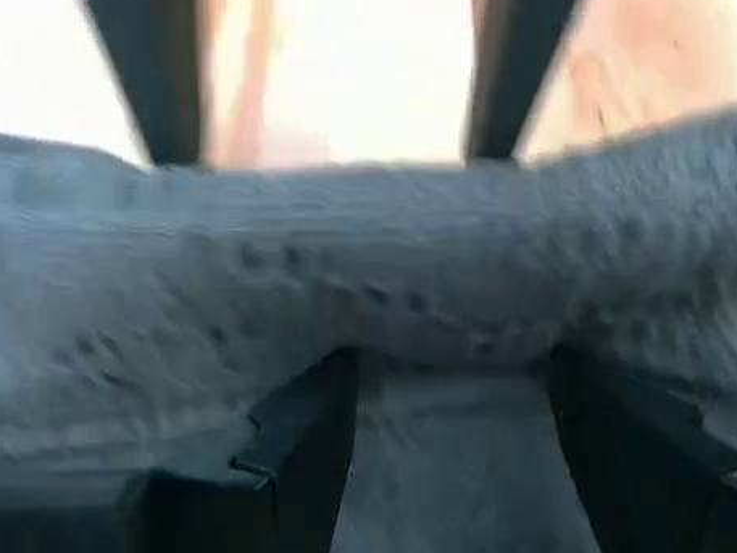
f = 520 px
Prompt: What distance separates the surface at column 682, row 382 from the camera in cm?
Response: 9.1 centimetres.

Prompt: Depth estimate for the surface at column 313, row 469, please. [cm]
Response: 7.2 centimetres.

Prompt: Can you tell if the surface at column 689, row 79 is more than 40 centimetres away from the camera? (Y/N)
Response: N.

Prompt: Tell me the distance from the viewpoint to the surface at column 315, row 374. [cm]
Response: 8.8 centimetres.

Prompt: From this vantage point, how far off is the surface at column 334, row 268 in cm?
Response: 8.8 centimetres.

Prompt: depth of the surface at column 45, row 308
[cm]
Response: 9.4 centimetres.

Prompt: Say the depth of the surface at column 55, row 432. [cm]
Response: 10.3 centimetres.

